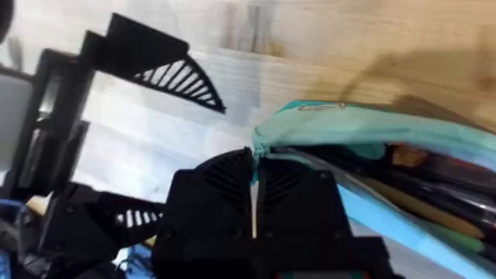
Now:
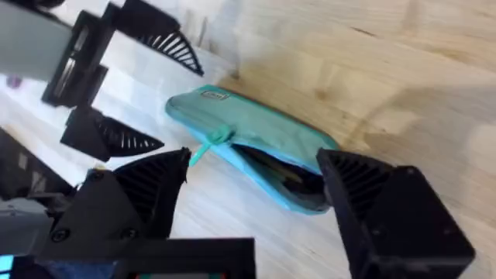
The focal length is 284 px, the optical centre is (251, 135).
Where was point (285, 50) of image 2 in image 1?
[403, 26]
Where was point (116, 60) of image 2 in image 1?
[138, 93]
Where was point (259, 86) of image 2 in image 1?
[363, 90]
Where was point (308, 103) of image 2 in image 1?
[463, 101]
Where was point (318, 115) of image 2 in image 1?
[487, 117]
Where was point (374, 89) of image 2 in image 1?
out of view
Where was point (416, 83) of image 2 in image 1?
out of view
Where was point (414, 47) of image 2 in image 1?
out of view
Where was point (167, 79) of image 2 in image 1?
hidden
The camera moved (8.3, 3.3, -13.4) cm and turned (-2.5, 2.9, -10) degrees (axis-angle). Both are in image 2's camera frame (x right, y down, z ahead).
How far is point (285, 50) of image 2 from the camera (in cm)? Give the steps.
Match in image 1: (403, 26)
Lens distortion: small
With the camera's turn undone = (403, 26) rotated by (2.5, -2.9, 10) degrees = (405, 41)
Disparity in x = 405 - 285 = 120 px
Pixels from centre = 405 - 251 = 154 px
Depth = (focal length × move right - pixels from centre × move ahead) / disparity = (284 × 8.3 - 154 × (-13.4)) / 120 = (2357.2 - (-2063.6)) / 120 = 4420.8 / 120 = 36.8 cm
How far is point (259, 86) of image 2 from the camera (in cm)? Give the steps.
Match in image 1: (363, 90)
Lens distortion: small
With the camera's turn undone = (363, 90) rotated by (2.5, -2.9, 10) degrees = (354, 97)
Disparity in x = 354 - 259 = 95 px
Pixels from centre = 354 - 251 = 103 px
Depth = (focal length × move right - pixels from centre × move ahead) / disparity = (284 × 8.3 - 103 × (-13.4)) / 95 = (2357.2 - (-1380.2)) / 95 = 3737.4 / 95 = 39.3 cm
